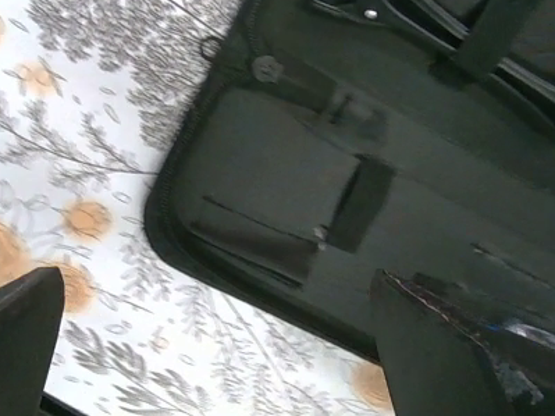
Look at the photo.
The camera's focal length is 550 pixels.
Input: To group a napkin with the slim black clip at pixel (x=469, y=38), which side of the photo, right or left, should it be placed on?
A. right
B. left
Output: A
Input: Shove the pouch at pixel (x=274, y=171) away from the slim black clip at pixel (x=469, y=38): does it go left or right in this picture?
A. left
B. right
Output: A
